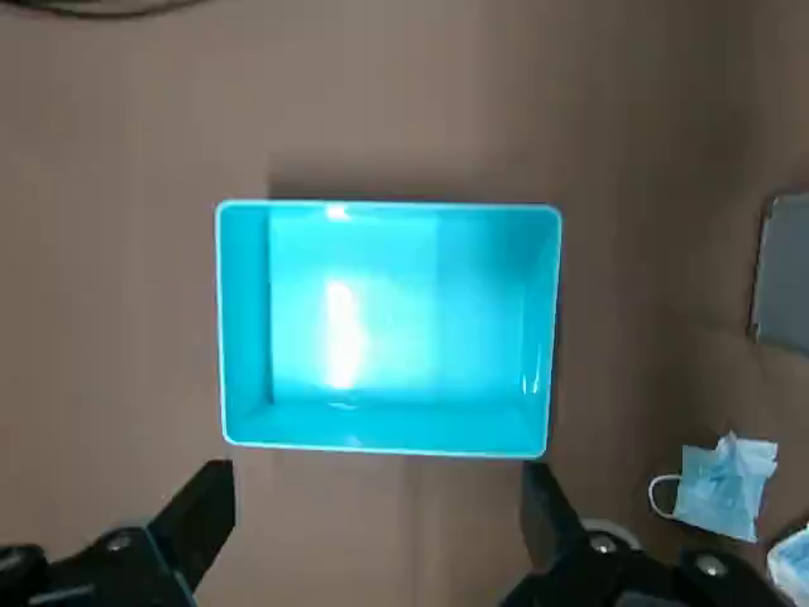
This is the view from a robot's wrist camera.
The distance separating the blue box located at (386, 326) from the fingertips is 41.4cm.
